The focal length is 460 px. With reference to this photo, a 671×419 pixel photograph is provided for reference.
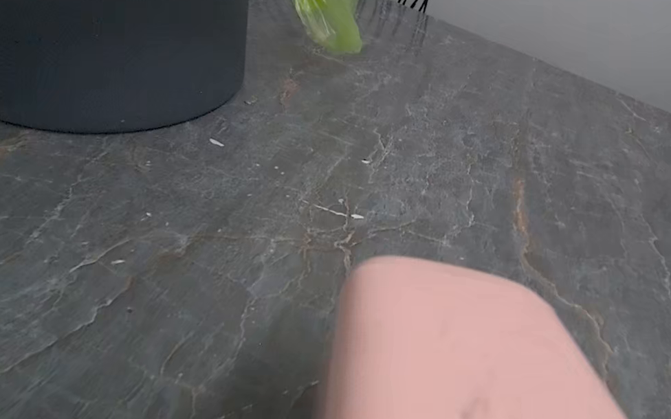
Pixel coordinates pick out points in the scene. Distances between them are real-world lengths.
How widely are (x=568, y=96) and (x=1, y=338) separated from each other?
41.3 cm

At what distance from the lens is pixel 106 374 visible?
0.16m

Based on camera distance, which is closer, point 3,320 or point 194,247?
point 3,320

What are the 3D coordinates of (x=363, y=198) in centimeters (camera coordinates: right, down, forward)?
(1.6, -0.5, 24.5)

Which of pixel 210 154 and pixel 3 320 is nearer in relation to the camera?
pixel 3 320

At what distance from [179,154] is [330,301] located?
11.6 cm

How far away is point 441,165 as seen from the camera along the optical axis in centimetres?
28.0

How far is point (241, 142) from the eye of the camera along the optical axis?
0.27m

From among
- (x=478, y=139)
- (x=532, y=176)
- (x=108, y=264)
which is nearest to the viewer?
(x=108, y=264)

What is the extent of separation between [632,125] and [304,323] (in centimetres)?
34.7

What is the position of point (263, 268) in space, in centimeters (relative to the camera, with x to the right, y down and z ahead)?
(-2.8, 2.3, 20.1)

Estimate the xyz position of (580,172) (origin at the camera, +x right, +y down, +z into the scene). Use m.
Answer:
(0.170, -0.024, 0.296)

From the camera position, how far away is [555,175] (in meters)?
0.29

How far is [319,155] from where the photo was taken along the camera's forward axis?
0.27 metres

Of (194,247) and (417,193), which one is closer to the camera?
(194,247)

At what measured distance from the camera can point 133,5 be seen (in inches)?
8.72

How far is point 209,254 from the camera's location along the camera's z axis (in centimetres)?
20.4

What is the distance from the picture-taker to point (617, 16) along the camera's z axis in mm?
444

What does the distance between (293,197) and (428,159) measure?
93 millimetres

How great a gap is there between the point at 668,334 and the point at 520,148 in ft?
0.50

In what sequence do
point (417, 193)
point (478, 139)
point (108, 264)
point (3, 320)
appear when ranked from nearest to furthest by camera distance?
1. point (3, 320)
2. point (108, 264)
3. point (417, 193)
4. point (478, 139)

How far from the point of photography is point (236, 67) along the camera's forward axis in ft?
0.98

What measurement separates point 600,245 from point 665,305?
0.142 ft
